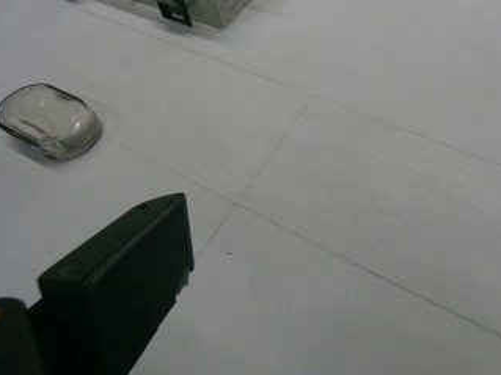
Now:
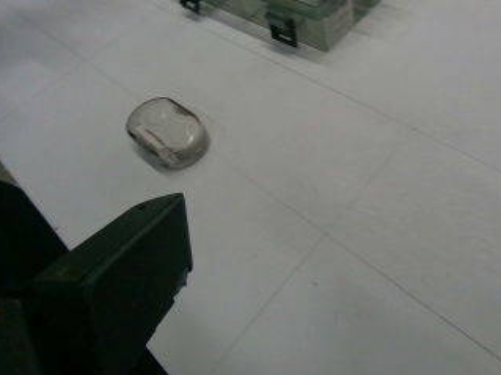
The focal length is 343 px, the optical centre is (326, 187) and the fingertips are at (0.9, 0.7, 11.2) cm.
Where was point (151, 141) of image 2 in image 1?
[29, 132]
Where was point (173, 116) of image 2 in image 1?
[54, 103]
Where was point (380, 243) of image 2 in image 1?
[292, 206]
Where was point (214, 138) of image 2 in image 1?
[107, 123]
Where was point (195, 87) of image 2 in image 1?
[79, 72]
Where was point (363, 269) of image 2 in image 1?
[277, 232]
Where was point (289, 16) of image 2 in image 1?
out of view
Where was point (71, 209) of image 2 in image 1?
out of view
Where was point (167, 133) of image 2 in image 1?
[48, 121]
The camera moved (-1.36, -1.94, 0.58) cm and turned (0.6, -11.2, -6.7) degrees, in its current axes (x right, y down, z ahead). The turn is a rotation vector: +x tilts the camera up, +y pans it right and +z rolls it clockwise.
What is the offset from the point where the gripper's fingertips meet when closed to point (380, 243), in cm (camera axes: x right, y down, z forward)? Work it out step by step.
Match in image 1: (292, 206)
Lens distortion: small
Without the rotation = (292, 206) rotated by (-0.6, 11.2, 6.7) degrees = (357, 209)
Disparity in y = 209 − 243 = -34 px
Pixels from centre = 209 − 187 = 22 px
Depth = (focal length × move down − pixels from centre × move ahead) / disparity = (343 × (-1.94) − 22 × 0.58) / (-34) = (-665.42 − 12.76) / (-34) = -678.18 / (-34) = 19.9 cm
Right of the camera = (x − centre x) × depth / focal length = (380 − 326) × 19.9 / 343 = 3.1 cm
Down from the camera = (y − centre y) × depth / focal length = (243 − 187) × 19.9 / 343 = 3.2 cm
Offset = (right, down, depth) − fingertips = (3.1, 3.2, 19.9) − (0.9, 0.7, 11.2) = (2.2, 2.5, 8.7) cm
Between the fingers? no
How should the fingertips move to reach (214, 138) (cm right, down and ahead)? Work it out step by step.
Match in image 1: (107, 123)
Lens distortion: small
Without the rotation = (107, 123) rotated by (-0.6, 11.2, 6.7) degrees = (200, 113)
Disparity in y = 113 − 138 = -25 px
Pixels from centre = 113 − 187 = -74 px
Depth = (focal length × move down − pixels from centre × move ahead) / disparity = (343 × (-1.94) − (-74) × 0.58) / (-25) = (-665.42 − (-42.92)) / (-25) = -622.5 / (-25) = 24.9 cm
Right of the camera = (x − centre x) × depth / focal length = (214 − 326) × 24.9 / 343 = -8.1 cm
Down from the camera = (y − centre y) × depth / focal length = (138 − 187) × 24.9 / 343 = -3.6 cm
Offset = (right, down, depth) − fingertips = (-8.1, -3.6, 24.9) − (0.9, 0.7, 11.2) = (-9.0, -4.3, 13.7) cm
Between the fingers? no
